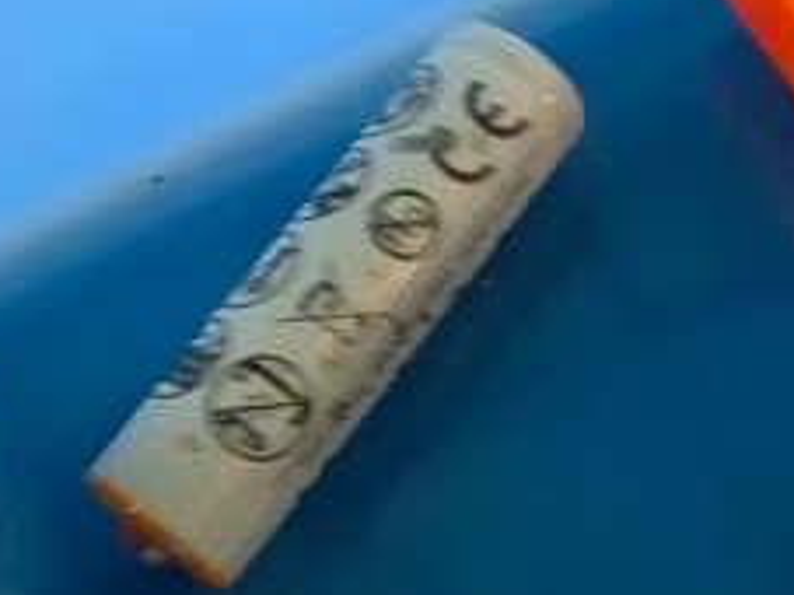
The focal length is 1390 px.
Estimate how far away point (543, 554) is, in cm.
11.1
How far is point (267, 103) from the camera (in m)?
0.128
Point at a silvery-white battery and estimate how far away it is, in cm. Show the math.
Location: (274, 379)
Opposite edges: (144, 548), (535, 50)
Apparent span = √((535 − 144)² + (548 − 50)²) = 633 px
Physical span ≈ 5.2 cm
Distance from the camera = focal length × physical span ÷ apparent span = 1390 × 5.2 ÷ 633 = 11.4 cm
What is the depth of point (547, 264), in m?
0.121
